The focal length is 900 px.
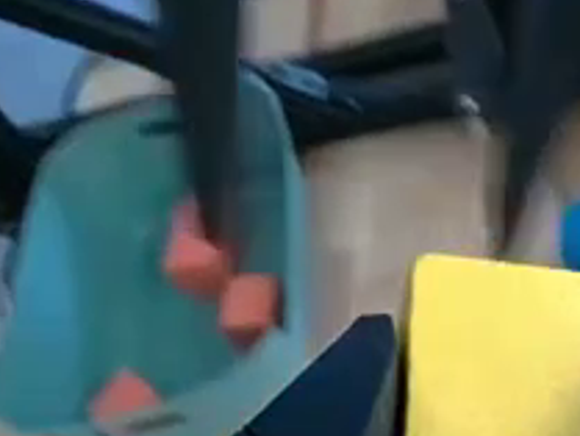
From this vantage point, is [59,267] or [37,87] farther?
[37,87]

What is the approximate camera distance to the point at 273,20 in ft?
2.28

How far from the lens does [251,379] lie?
41.3 centimetres

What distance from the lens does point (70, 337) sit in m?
0.52

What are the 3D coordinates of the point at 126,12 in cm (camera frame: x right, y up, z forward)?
(-9.3, 12.0, 54.4)

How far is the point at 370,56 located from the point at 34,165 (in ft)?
0.76

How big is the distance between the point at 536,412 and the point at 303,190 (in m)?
0.44

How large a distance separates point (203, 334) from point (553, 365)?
44.1 cm

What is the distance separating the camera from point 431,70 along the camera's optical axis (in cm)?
56.8

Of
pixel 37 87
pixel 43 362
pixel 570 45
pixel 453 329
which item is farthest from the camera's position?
pixel 37 87

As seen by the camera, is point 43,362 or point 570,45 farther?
point 43,362

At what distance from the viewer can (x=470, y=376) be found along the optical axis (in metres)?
0.09

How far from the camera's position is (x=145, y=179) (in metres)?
0.58

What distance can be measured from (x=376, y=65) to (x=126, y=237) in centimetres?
19.4

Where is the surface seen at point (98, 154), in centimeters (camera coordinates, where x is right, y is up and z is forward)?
(-11.2, 3.9, 56.3)

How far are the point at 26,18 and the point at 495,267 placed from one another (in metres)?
0.47

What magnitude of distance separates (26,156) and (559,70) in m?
0.52

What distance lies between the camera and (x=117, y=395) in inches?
19.17

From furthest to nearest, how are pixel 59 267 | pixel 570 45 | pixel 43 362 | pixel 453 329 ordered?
pixel 59 267, pixel 43 362, pixel 570 45, pixel 453 329

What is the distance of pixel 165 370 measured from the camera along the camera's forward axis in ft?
1.71

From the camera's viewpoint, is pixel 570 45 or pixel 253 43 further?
pixel 253 43

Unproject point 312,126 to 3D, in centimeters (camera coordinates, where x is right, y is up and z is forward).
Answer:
(1.6, 5.8, 57.4)

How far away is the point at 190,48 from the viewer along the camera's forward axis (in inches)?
6.04
